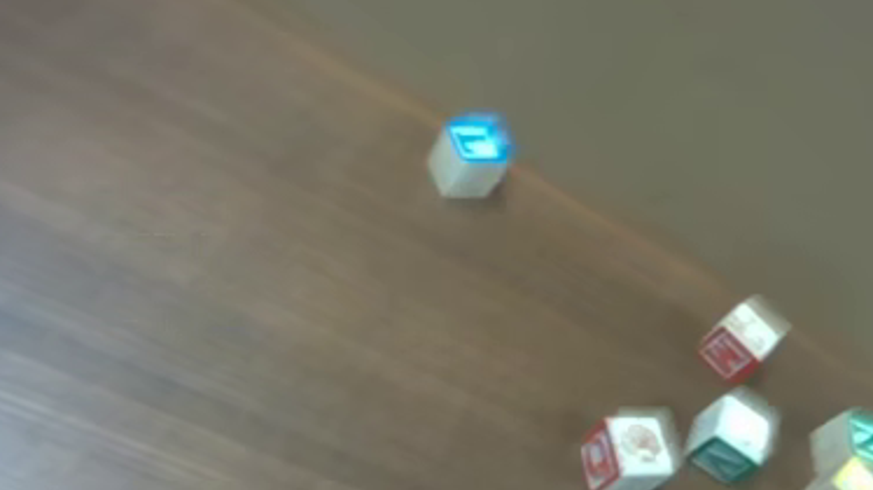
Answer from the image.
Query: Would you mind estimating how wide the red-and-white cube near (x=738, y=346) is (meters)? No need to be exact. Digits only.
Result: 0.03
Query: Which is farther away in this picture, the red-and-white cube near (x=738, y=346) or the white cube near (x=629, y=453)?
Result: red-and-white cube
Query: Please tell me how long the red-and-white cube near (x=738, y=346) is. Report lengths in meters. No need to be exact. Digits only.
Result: 0.05
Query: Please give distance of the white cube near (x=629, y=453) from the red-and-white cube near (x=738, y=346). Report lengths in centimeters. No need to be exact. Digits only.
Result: 12
